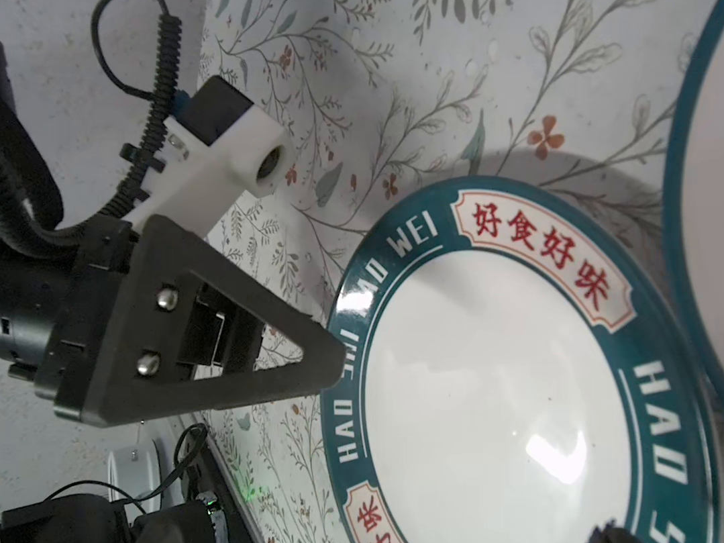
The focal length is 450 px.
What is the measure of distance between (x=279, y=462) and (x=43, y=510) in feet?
0.56

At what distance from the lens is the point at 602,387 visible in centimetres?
14.0

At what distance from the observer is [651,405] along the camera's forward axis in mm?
126

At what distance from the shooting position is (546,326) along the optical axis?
15.8 centimetres

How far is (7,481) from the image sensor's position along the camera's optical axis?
0.59m

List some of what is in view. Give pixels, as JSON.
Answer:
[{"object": "thin black cable", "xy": [95, 29]}]

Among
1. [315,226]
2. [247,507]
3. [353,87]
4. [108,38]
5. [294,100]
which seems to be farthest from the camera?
[108,38]

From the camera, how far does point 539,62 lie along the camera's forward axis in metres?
0.17

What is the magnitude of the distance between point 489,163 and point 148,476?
502 millimetres

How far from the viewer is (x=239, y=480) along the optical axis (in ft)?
1.23

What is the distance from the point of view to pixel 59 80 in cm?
48.6

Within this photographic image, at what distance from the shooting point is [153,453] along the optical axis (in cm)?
52.9

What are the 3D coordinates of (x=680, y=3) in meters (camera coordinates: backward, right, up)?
(-0.129, 0.093, 0.073)

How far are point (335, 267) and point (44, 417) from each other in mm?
526

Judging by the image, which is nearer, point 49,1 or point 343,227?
point 343,227

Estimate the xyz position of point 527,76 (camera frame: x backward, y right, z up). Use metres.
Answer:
(-0.170, 0.063, 0.069)

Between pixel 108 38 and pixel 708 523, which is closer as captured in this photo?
pixel 708 523

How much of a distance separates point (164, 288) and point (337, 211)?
0.411 feet
